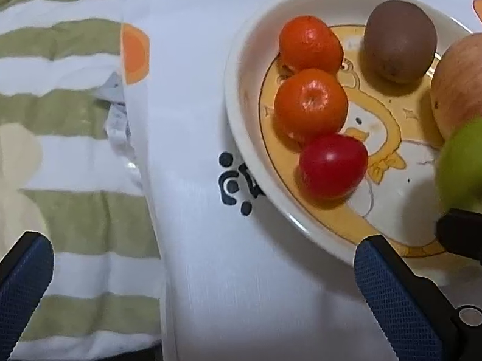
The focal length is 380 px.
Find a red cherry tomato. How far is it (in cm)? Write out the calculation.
Location: (332, 166)
Edge pixels: (333, 134), (333, 199)
Size in the image = 199 - 134 = 65 px
Real size: about 2.9 cm
Depth = focal length * real size / size in the image = 380 * 2.9 / 65 = 17.0 cm
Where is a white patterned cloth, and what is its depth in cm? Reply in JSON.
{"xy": [269, 336], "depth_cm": 14.3}
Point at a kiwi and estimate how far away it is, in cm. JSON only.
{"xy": [400, 39], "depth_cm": 19.3}
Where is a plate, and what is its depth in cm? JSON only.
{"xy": [238, 76], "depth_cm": 18.2}
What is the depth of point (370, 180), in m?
0.18
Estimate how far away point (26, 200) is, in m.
0.40
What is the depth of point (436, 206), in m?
0.17
